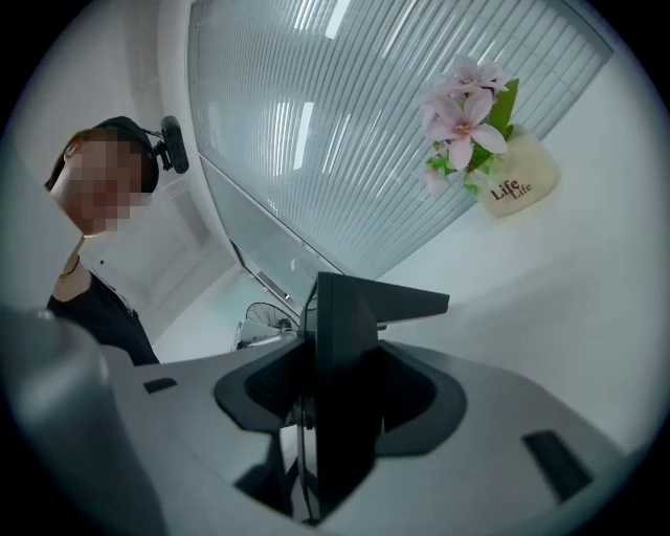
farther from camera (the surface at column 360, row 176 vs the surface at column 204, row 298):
The surface at column 204, row 298
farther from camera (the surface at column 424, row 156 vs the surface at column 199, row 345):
The surface at column 199, row 345
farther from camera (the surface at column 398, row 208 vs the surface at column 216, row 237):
The surface at column 216, row 237
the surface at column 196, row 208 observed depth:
2.06 m
